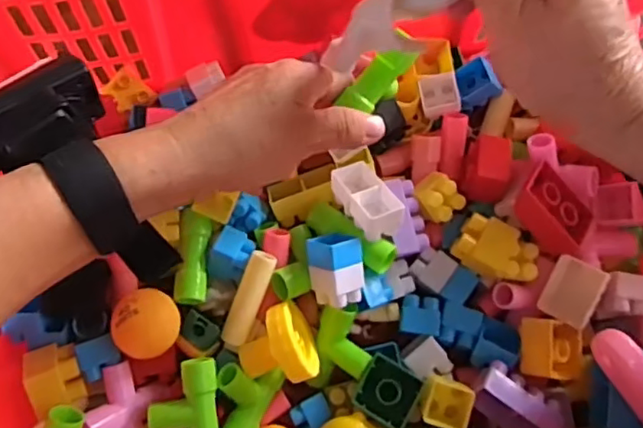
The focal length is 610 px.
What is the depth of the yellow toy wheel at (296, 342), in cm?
34.9
